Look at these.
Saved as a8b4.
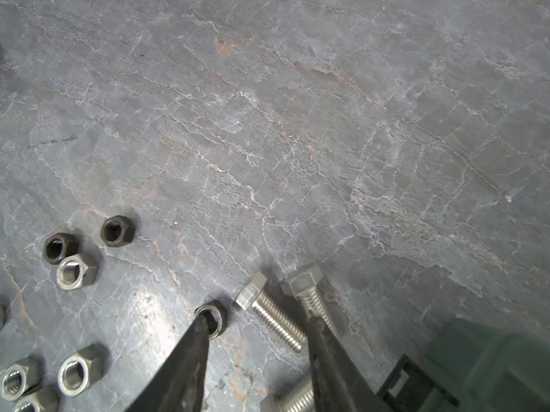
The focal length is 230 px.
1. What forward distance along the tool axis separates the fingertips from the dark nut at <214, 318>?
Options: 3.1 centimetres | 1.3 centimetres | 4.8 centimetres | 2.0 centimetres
4.8 centimetres
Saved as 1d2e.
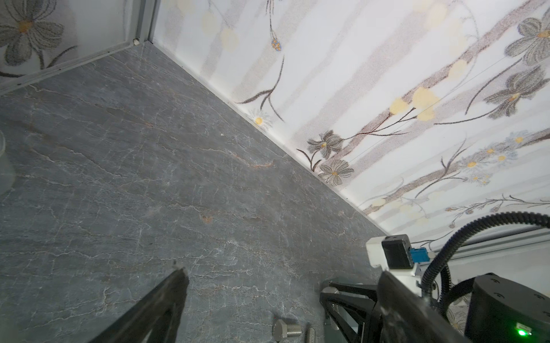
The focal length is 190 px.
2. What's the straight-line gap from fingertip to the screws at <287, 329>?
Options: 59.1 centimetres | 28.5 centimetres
28.5 centimetres
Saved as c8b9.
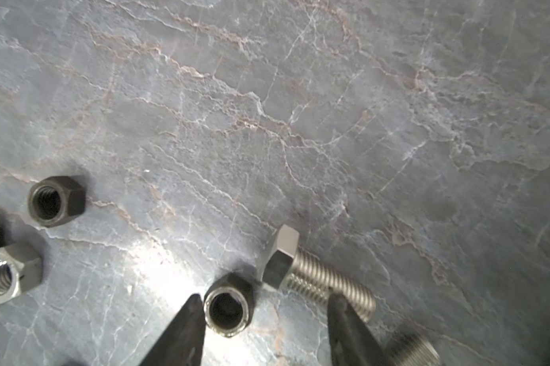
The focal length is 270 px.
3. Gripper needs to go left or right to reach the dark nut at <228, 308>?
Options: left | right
left
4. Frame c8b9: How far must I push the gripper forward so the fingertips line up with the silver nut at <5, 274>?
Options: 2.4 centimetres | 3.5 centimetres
3.5 centimetres
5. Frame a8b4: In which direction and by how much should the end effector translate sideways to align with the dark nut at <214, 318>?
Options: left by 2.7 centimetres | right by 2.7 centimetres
left by 2.7 centimetres
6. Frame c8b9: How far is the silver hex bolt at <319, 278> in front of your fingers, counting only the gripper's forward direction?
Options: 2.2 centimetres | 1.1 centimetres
2.2 centimetres
